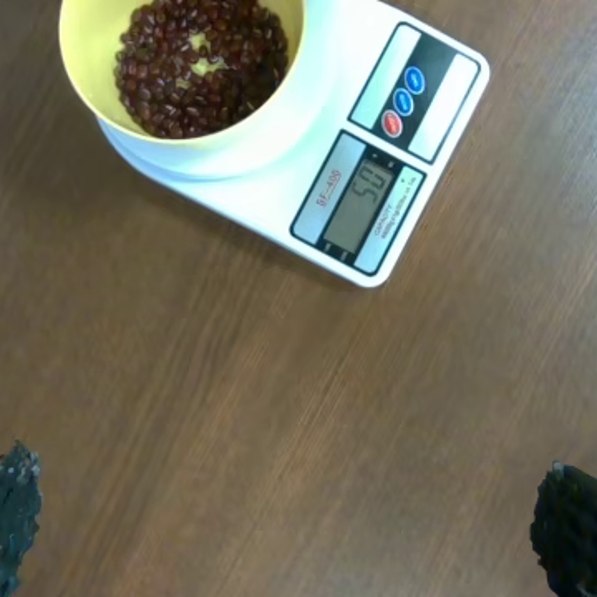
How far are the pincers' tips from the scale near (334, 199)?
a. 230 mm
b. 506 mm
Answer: a
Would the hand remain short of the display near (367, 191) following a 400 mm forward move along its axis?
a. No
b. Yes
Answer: a
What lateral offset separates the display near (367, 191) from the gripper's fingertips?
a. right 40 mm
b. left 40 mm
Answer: a
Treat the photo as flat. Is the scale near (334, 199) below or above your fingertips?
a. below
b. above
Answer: b
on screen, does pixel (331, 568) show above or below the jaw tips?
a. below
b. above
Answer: a
